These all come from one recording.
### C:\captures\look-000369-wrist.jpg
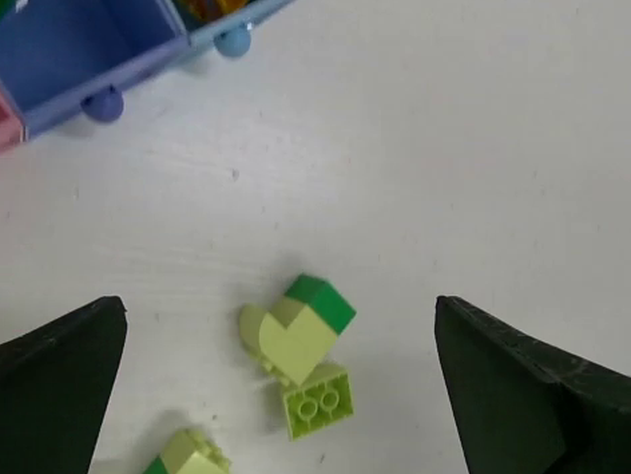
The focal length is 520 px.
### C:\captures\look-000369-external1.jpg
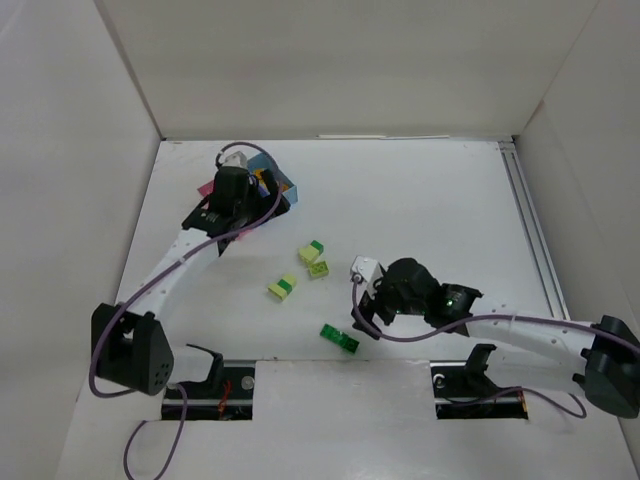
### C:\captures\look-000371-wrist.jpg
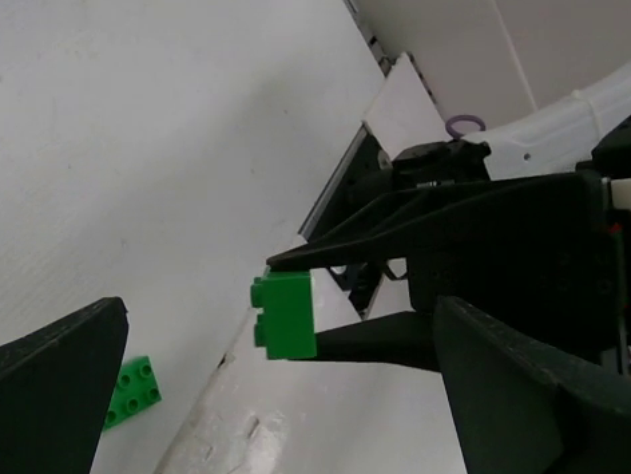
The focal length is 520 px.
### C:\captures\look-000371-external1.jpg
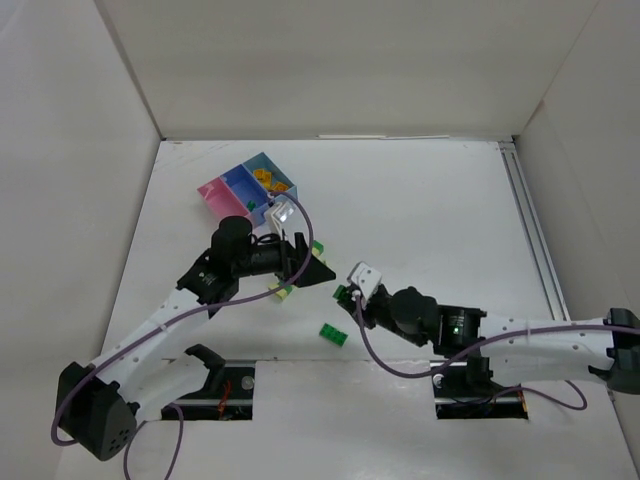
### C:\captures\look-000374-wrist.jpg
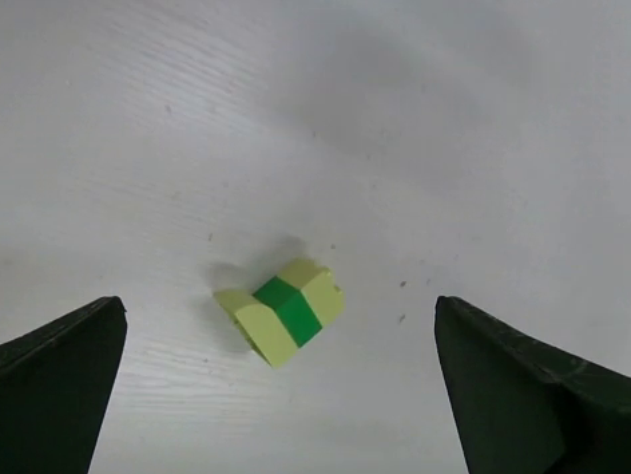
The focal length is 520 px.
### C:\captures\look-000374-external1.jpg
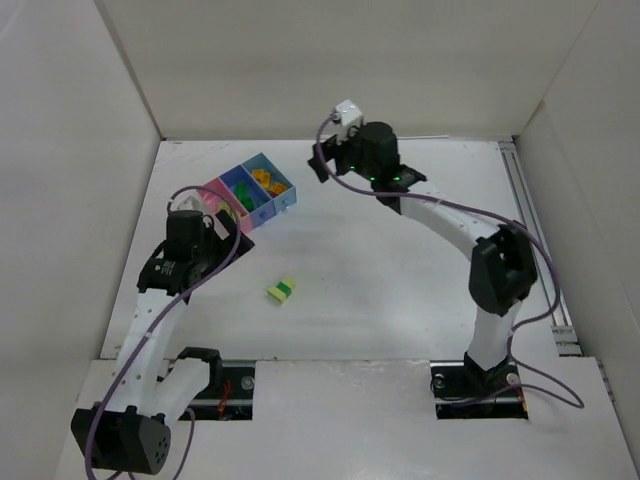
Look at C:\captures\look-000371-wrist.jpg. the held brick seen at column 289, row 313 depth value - 20cm.
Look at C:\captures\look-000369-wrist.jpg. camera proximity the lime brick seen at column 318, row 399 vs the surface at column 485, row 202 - The lime brick seen at column 318, row 399.
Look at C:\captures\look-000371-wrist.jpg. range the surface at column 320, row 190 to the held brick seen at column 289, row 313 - 35cm.
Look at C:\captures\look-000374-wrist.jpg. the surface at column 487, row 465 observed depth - 11cm.
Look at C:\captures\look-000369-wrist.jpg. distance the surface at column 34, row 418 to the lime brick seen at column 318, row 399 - 24cm.
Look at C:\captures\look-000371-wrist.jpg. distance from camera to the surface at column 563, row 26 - 67cm.
